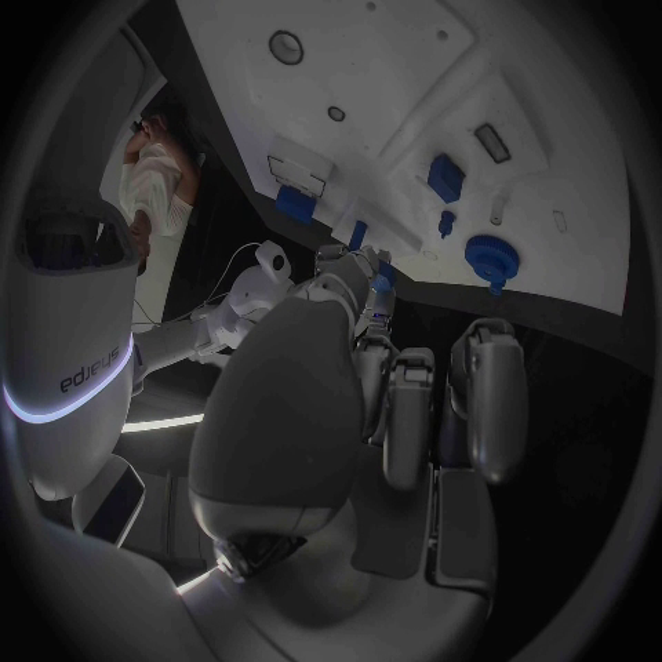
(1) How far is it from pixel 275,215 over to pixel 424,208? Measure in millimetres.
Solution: 408 mm
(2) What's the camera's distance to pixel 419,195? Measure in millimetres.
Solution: 138 mm
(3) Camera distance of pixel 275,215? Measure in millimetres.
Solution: 442 mm
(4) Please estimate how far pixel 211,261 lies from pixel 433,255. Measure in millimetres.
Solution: 1309 mm
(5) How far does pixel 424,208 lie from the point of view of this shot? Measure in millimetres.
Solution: 151 mm
